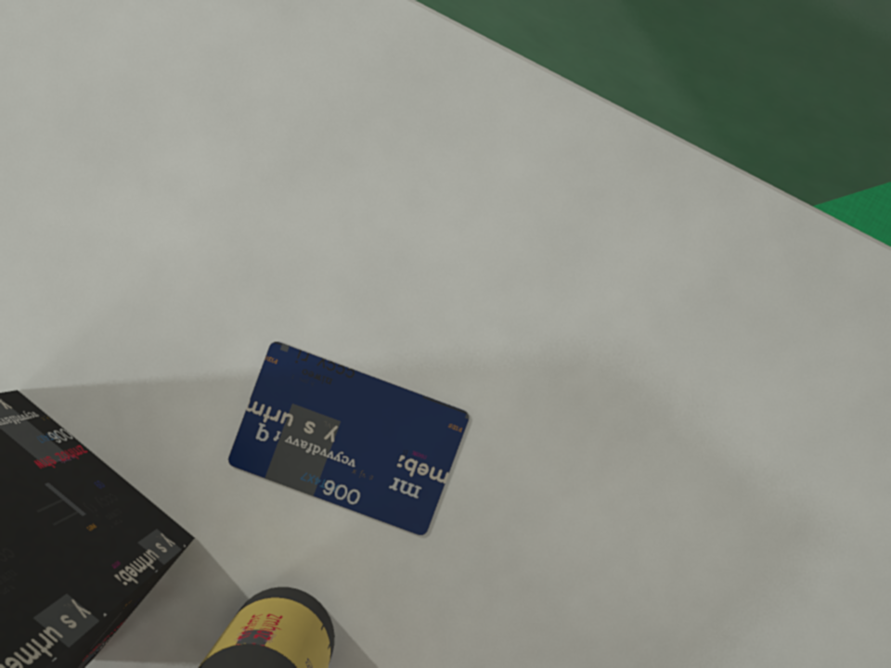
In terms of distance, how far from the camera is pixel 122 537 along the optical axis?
31.5 cm

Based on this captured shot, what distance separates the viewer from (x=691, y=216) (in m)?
0.359

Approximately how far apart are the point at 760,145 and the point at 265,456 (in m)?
0.726

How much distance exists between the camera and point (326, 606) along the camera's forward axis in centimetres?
36.1

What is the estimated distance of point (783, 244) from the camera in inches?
14.13

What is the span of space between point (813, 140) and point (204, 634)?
71.9 cm

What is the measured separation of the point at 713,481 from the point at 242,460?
0.191 meters

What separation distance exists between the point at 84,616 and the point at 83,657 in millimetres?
62

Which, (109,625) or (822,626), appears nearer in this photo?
(109,625)

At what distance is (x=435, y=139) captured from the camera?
1.176ft

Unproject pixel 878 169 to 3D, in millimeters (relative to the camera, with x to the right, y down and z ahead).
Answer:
(403, -153, 827)

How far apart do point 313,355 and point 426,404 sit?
5.0cm

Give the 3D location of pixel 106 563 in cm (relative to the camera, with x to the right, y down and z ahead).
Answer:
(-11.1, 7.5, 29.1)

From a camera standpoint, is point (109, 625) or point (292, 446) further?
point (292, 446)

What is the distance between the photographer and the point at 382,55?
358 millimetres

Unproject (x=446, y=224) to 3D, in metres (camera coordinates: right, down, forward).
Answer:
(0.001, -0.044, 0.359)

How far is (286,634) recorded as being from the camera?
313 mm

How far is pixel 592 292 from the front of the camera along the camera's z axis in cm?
35.9

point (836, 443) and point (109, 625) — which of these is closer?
point (109, 625)

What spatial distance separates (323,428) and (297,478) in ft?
0.075

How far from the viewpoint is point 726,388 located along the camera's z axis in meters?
0.360
